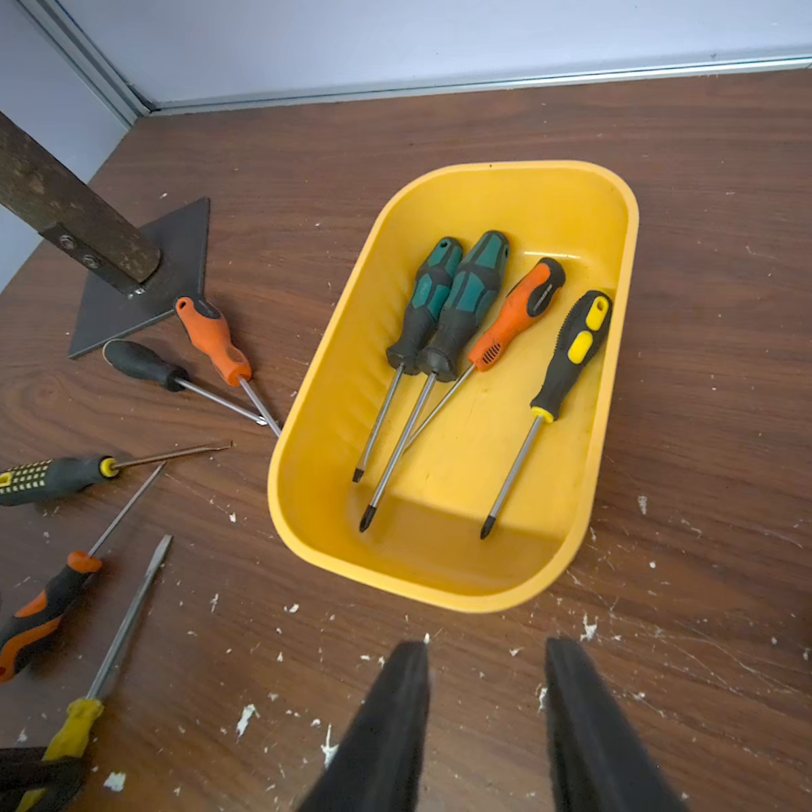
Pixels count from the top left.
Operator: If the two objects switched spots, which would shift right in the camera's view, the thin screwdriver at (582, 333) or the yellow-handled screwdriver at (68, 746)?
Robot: the yellow-handled screwdriver
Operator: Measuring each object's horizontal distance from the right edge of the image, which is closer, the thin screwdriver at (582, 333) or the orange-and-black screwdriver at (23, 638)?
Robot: the thin screwdriver
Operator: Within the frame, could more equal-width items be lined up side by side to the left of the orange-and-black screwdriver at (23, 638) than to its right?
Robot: no
